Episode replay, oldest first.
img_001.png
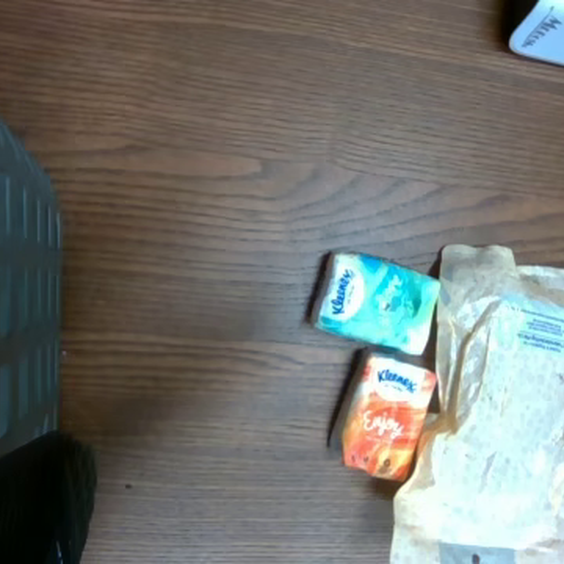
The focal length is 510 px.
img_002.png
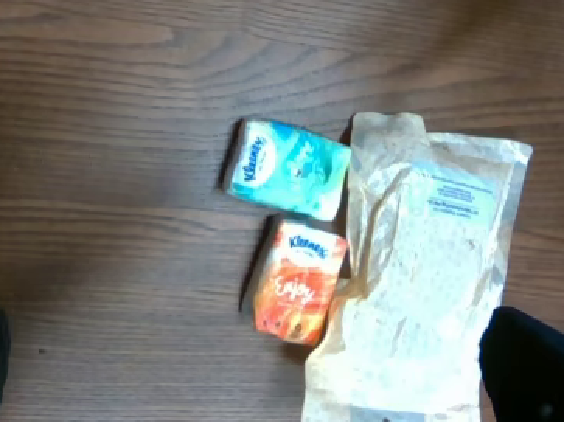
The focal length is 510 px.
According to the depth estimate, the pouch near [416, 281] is 33.8 centimeters from the camera.
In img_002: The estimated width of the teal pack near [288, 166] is 7.9 centimeters.
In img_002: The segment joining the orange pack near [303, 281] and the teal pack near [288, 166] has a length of 7.7 centimeters.
